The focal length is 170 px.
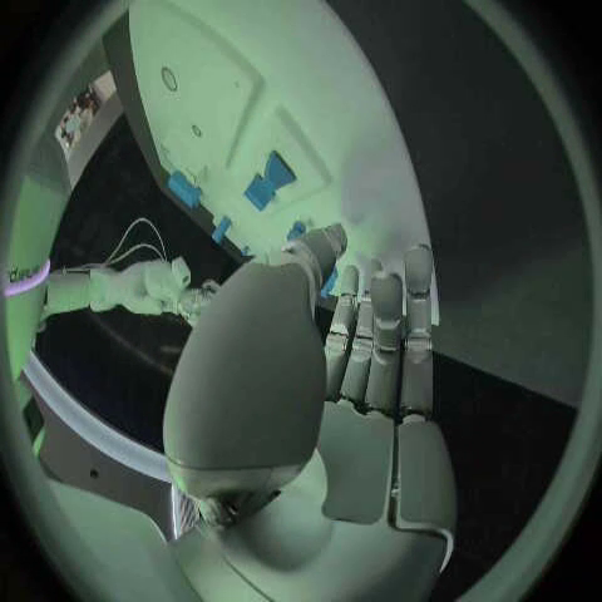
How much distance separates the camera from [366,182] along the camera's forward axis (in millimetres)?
91

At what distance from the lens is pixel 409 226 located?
0.10 m

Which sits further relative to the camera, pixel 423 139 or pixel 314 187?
pixel 314 187

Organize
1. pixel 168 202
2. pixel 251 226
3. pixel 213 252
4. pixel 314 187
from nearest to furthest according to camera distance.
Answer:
1. pixel 314 187
2. pixel 251 226
3. pixel 168 202
4. pixel 213 252

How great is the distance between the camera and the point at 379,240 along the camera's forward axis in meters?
0.12

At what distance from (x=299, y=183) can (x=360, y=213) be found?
0.05 metres

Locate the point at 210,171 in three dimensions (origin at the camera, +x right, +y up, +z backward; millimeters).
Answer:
(-120, 135, -174)

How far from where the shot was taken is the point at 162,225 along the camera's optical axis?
493 mm

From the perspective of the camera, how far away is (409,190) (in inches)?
3.03

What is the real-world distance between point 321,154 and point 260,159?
5.4 cm

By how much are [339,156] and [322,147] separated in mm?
11

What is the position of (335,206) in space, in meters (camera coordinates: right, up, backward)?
(0.026, 0.060, -0.123)

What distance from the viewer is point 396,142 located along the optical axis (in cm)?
6.2

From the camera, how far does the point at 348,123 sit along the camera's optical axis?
0.222 feet

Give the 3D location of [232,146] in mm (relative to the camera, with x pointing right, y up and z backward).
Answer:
(-60, 107, -115)

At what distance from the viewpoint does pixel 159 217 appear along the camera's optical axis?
1.569ft

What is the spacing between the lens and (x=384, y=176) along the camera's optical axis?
80mm

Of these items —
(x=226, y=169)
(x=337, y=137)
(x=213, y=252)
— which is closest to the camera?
(x=337, y=137)

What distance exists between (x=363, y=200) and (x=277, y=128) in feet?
0.22

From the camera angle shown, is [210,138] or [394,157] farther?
[210,138]

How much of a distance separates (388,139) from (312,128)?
4.4cm

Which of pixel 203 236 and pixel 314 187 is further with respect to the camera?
pixel 203 236

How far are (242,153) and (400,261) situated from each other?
0.16 meters
